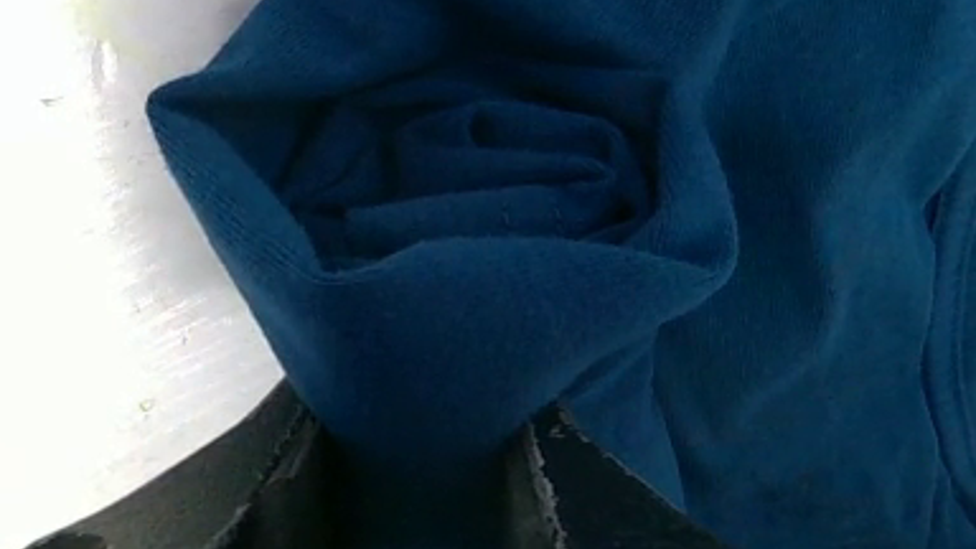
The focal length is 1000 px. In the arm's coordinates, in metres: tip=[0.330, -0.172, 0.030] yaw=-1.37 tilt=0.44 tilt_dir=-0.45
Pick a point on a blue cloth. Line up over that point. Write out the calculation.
Blue cloth: at (667, 123)
Spot straight below the gripper: (429, 368)
Offset right in the picture ≈ 0.035 m
Offset up in the picture ≈ 0.036 m
Picture right, in the arm's axes = (cos(yaw), sin(yaw)) = (cos(-1.37), sin(-1.37)) = (0.199, -0.980)
Picture up, in the arm's axes = (-sin(yaw), cos(yaw)) = (0.980, 0.199)
Move = offset right × picture right + offset up × picture up = 0.035 × (0.199, -0.980) + 0.036 × (0.980, 0.199) = (0.042, -0.027) m
New position = tip + move = (0.330, -0.172) + (0.042, -0.027) = (0.372, -0.199) m
Length of the move = √(0.042² + (-0.027)²) = 0.050 m
Lined up before moving (within 0.02 m)? 0.050 ≥ 0.02, so no
